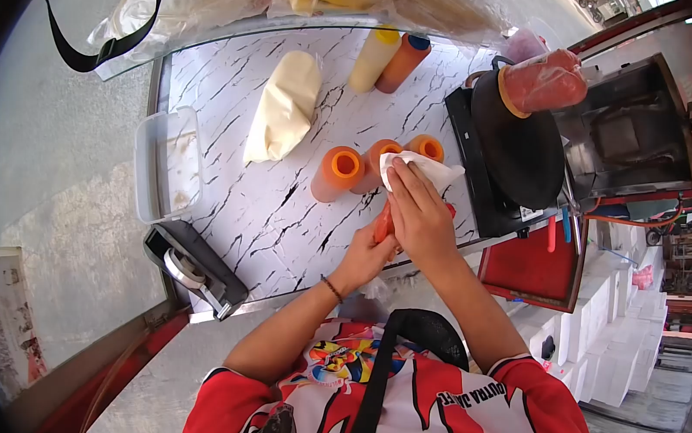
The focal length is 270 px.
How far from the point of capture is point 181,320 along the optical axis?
0.401 m

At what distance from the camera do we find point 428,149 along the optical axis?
371mm

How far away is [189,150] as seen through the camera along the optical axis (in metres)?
0.461

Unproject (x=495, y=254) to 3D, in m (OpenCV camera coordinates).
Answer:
(0.828, 0.201, 1.301)

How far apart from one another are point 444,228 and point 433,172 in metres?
0.096

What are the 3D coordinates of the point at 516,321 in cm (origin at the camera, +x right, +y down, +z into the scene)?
(151.5, 92.5, 188.0)

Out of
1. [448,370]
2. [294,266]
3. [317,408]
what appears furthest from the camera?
[294,266]

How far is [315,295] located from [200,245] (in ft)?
0.817

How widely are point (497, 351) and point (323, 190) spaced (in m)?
0.411

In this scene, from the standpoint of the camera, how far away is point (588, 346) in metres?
1.479

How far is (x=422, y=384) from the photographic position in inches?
9.53

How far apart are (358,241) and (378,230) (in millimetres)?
40

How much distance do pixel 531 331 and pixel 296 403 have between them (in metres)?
2.206

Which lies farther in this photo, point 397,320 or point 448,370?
point 397,320

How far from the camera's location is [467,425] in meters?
0.168

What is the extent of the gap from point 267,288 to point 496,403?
425 millimetres

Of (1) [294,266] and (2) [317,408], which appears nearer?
(2) [317,408]

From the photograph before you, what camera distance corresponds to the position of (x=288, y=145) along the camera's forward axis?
0.473m

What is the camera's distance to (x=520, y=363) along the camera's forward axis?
0.277 metres

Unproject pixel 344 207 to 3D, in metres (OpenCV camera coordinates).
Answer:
(-0.003, -0.017, 0.527)

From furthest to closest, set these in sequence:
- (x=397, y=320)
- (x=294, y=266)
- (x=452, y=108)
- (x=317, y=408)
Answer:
1. (x=452, y=108)
2. (x=294, y=266)
3. (x=397, y=320)
4. (x=317, y=408)

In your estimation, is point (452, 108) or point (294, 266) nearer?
point (294, 266)

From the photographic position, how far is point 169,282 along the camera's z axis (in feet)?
1.440
